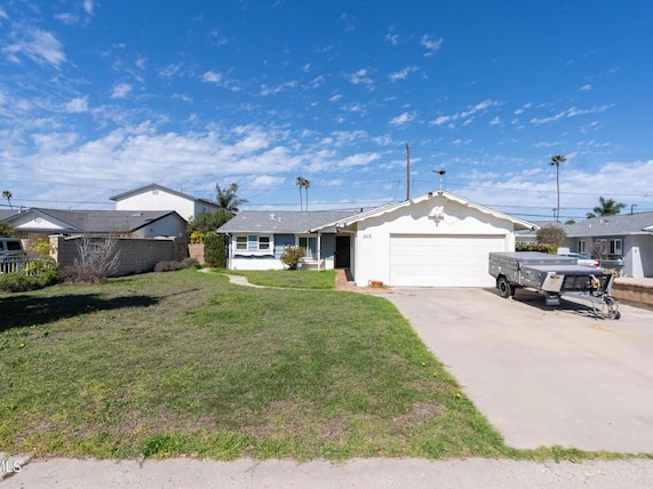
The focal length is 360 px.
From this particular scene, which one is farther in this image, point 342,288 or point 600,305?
point 342,288

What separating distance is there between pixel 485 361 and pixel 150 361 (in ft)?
16.5

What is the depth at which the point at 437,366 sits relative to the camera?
5266 millimetres

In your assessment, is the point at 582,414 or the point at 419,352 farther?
the point at 419,352

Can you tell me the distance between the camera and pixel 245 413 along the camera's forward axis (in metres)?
3.70

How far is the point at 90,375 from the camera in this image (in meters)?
4.72

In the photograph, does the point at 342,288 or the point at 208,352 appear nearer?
the point at 208,352

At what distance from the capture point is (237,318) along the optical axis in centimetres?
829

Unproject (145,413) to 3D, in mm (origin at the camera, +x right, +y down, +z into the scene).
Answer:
(-1836, 1720, 3711)

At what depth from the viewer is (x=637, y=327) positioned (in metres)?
7.86

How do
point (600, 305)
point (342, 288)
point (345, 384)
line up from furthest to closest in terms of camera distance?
point (342, 288)
point (600, 305)
point (345, 384)

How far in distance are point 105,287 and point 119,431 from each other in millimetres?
12071

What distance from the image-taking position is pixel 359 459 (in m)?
2.94

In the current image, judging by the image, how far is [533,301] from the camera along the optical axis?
37.6 ft

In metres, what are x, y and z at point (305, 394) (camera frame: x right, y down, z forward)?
(-0.23, 1.73, 4.12)

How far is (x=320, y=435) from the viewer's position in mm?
3273

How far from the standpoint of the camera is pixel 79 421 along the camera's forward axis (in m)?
3.56

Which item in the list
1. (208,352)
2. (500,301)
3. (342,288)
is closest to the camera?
(208,352)

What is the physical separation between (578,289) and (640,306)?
266 cm

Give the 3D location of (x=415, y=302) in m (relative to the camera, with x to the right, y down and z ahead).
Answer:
(2.82, 1.82, 11.19)

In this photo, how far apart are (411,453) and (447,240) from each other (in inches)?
518

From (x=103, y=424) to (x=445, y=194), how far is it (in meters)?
13.8

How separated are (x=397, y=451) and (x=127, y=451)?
89.6 inches
